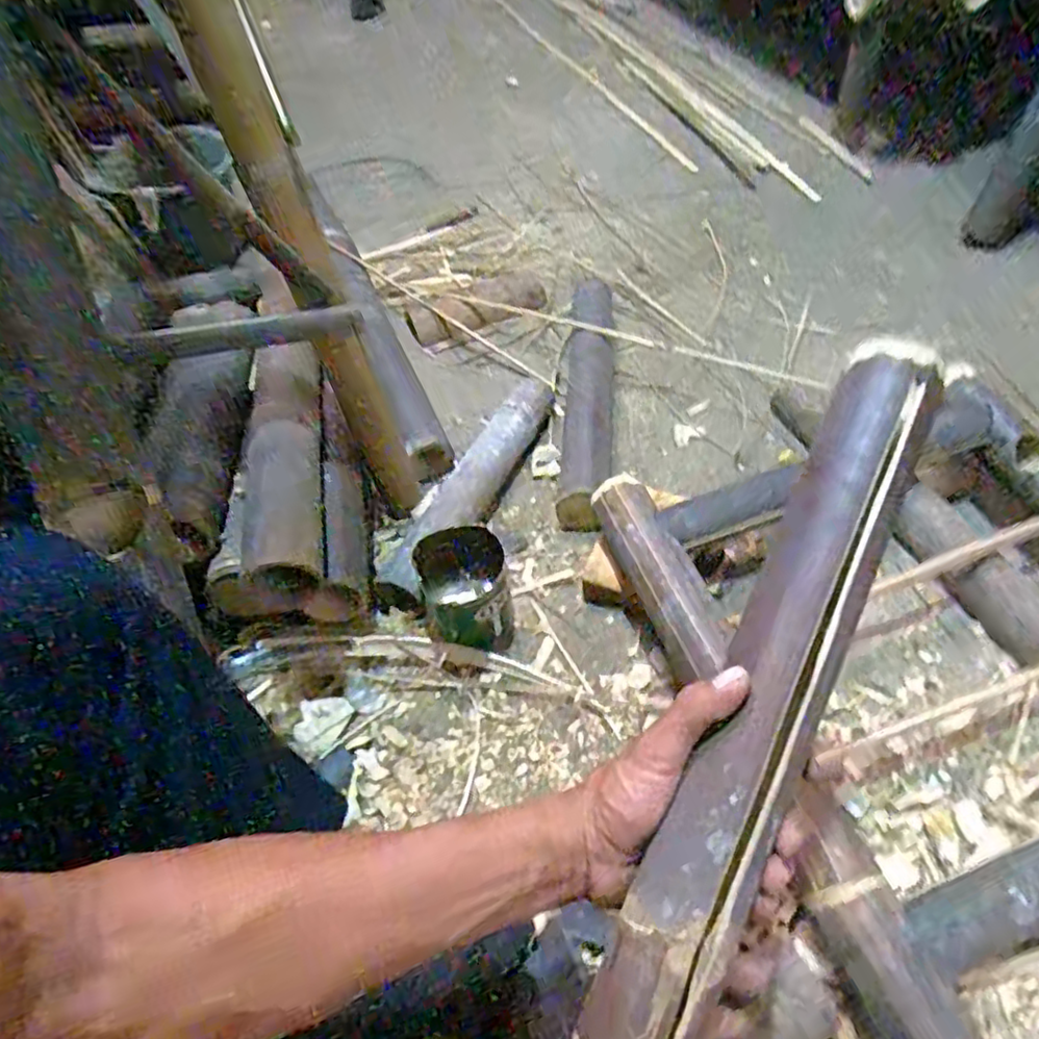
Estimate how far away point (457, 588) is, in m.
0.745
